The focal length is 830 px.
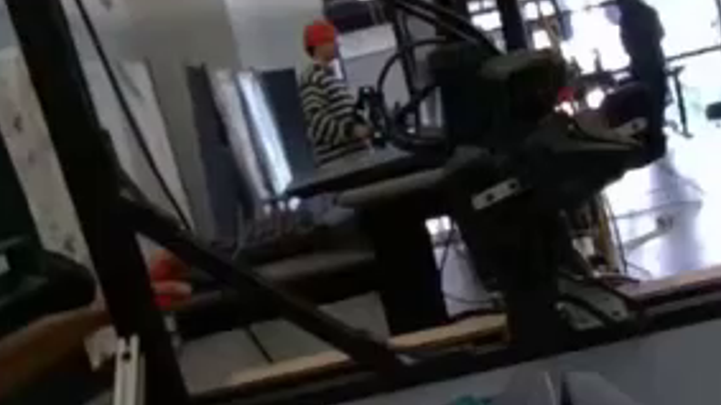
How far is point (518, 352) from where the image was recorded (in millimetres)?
732

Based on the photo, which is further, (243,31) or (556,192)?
(243,31)

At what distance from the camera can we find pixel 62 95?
776 mm

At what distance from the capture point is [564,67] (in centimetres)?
60.8

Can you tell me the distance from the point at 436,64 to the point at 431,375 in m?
0.277

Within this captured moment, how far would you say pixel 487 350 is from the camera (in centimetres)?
74.0

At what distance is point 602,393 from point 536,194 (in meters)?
0.501

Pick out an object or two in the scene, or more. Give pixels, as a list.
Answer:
- person (329, 92)

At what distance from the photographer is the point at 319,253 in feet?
4.044

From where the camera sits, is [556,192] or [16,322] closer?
[556,192]

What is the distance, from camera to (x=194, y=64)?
4793 mm

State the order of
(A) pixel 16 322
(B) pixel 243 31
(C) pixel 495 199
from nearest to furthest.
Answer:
(C) pixel 495 199
(A) pixel 16 322
(B) pixel 243 31

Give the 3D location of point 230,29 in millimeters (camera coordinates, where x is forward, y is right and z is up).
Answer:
(4834, -691, 948)

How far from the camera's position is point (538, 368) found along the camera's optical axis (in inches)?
27.77

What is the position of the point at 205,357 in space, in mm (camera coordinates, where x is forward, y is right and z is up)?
(1021, -182, -188)

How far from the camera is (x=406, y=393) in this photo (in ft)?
2.405

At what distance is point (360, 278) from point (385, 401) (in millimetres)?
425

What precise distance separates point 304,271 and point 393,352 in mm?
415
